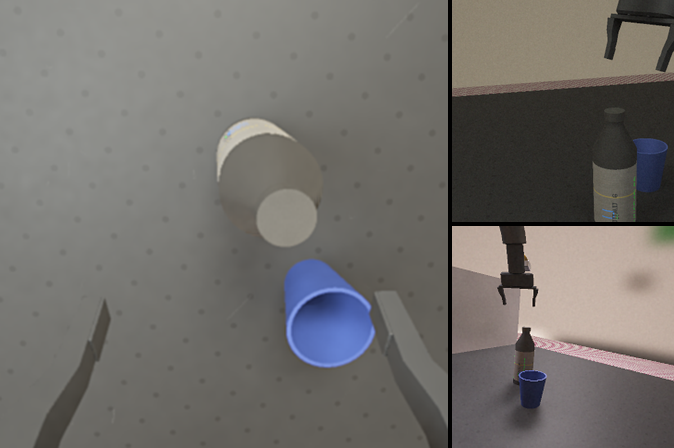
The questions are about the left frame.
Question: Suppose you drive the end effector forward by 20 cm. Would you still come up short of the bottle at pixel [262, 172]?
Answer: no

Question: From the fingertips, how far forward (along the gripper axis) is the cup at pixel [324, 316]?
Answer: ~179 mm

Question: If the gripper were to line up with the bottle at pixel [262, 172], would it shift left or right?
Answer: right

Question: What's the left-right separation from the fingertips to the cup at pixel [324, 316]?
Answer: right 90 mm

